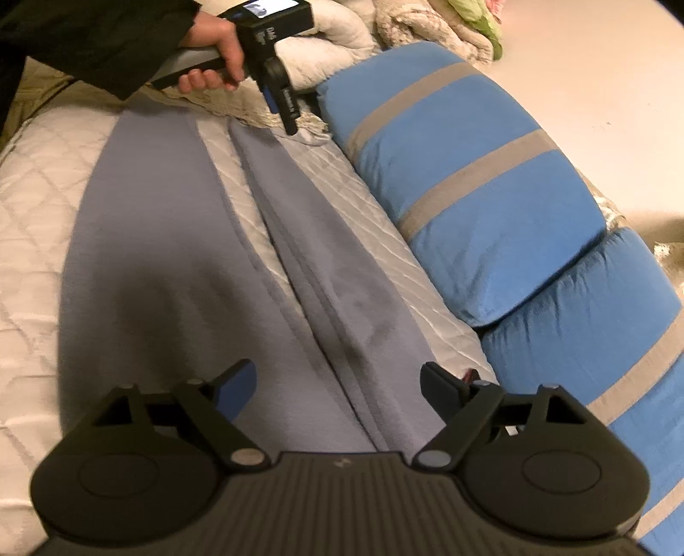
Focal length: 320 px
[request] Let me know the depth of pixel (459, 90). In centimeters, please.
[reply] It's 45.5 centimeters away.
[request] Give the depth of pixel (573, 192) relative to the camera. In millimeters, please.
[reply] Estimated at 377 millimeters.
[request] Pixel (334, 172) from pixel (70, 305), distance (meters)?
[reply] About 0.458 meters.
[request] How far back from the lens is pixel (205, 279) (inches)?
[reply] Looks like 7.8 inches.
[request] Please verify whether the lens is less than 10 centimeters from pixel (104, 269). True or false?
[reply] False
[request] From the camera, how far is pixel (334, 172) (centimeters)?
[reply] Roughly 51.0 centimeters.
